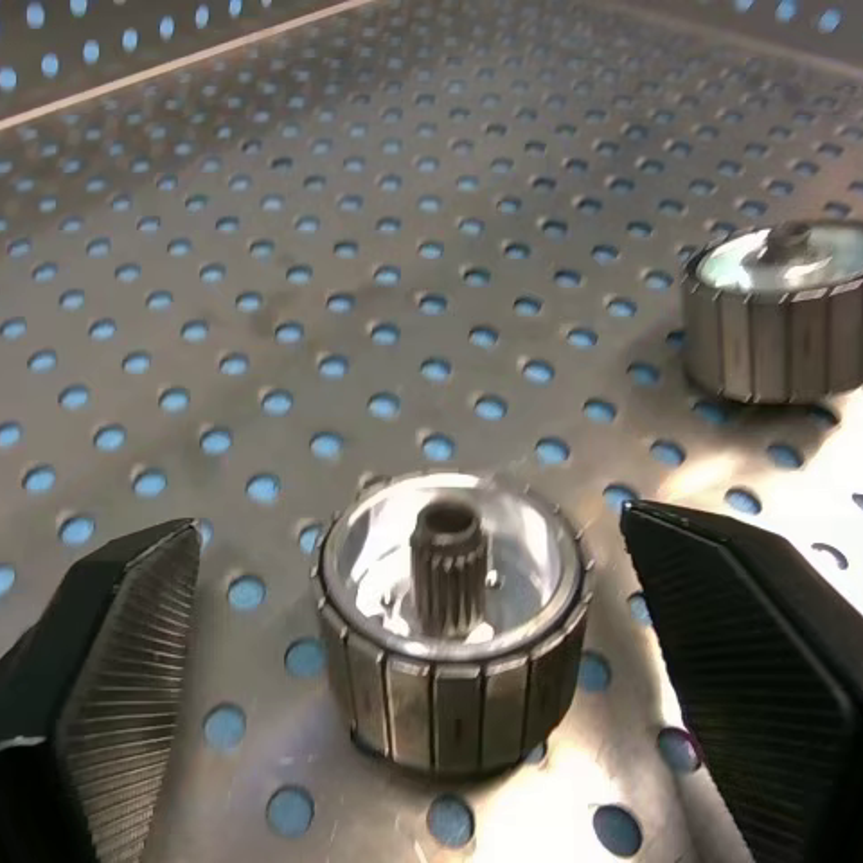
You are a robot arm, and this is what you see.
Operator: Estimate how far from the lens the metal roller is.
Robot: 0.089 metres.
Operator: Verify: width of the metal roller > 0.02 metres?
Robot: Yes.
